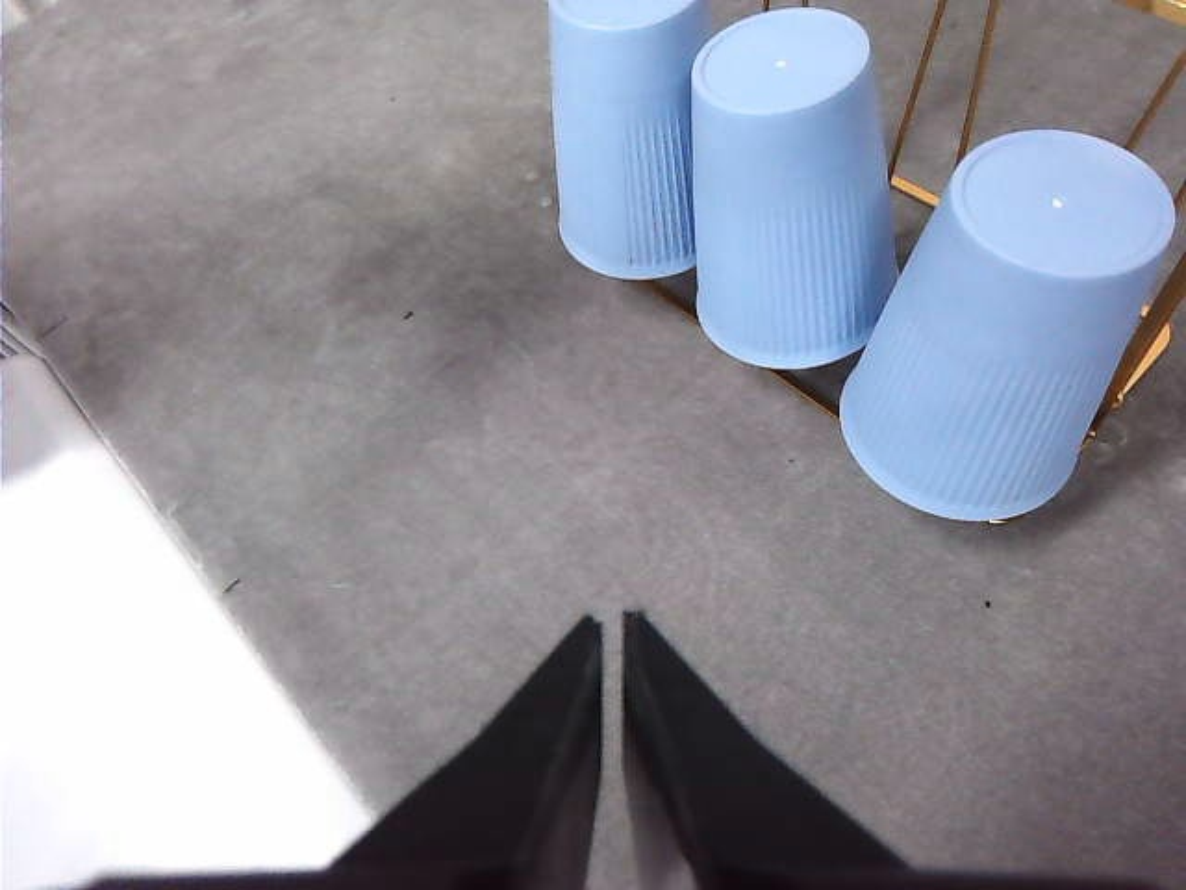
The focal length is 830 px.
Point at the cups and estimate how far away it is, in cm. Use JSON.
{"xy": [790, 182], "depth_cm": 27.2}
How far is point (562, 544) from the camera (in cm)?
35.5
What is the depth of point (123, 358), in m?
0.45
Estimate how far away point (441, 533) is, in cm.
36.8
